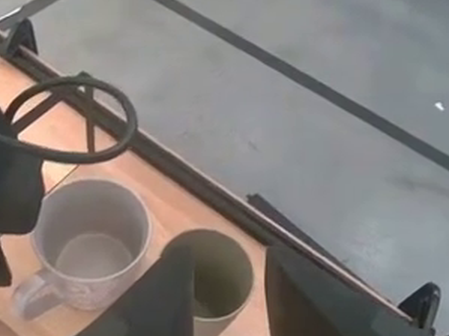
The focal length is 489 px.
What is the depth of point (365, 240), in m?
1.678
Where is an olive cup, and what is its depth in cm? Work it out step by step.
Pixel: (212, 278)
Edges: (199, 229), (227, 326)
Span in the image = sqrt((227 - 199)^2 + (326 - 229)^2) = 101 px
Real span: about 7.7 cm
Distance from the camera = focal length * real span / span in the image = 489 * 7.7 / 101 = 37.3 cm
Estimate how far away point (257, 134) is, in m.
1.916
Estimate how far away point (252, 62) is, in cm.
218.2
